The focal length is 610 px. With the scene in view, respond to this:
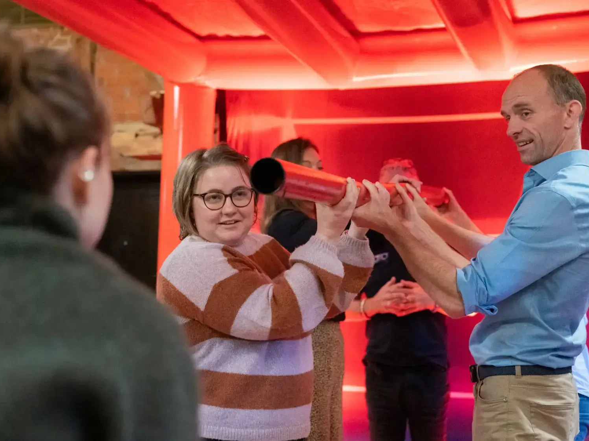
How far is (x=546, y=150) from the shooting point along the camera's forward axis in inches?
62.4

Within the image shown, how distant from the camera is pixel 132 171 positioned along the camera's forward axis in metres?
4.78

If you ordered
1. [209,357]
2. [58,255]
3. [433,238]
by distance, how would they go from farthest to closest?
[433,238]
[209,357]
[58,255]

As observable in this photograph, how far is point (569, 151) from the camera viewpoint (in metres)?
1.56

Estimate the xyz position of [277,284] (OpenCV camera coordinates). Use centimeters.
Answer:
(-4, 13, 126)

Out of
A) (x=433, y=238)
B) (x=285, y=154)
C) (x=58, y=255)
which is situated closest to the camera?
(x=58, y=255)

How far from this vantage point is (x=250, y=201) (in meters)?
1.45

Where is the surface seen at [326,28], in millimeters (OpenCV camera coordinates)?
(144, -876, 2777)

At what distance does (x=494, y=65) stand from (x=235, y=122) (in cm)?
139

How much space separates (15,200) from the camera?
1.91ft

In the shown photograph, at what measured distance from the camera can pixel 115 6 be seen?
241 centimetres

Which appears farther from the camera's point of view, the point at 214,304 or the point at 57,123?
the point at 214,304

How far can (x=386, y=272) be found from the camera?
247cm

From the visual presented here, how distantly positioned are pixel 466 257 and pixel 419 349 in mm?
488

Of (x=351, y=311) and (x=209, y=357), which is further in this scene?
(x=351, y=311)

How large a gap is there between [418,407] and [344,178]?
1.29 m

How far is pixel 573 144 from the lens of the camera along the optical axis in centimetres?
160

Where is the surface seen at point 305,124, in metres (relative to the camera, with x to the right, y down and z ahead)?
(0.06, -0.55, 3.45)

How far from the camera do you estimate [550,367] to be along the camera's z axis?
144cm

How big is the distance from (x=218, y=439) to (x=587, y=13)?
2.47 m

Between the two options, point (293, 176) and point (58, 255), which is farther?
point (293, 176)

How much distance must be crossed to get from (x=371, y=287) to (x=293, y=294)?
1.28 m

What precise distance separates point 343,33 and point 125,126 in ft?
7.77
